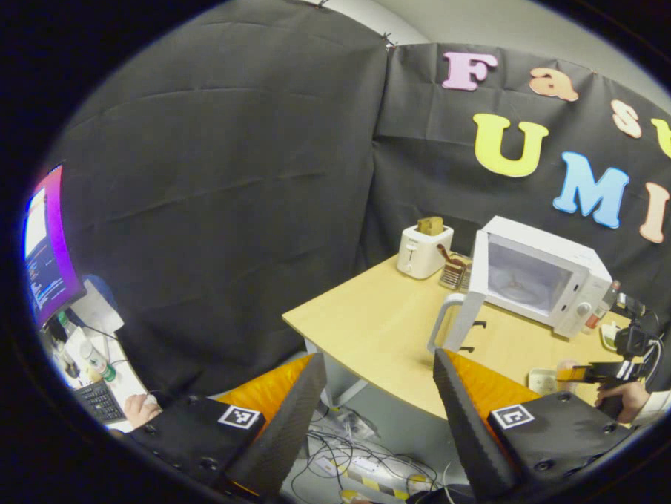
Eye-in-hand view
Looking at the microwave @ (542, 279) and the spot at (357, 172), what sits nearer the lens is the microwave @ (542, 279).
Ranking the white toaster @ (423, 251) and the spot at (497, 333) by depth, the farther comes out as the white toaster @ (423, 251).
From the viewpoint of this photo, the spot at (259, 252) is 88.8 centimeters away.
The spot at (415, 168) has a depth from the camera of 108.6 centimeters.
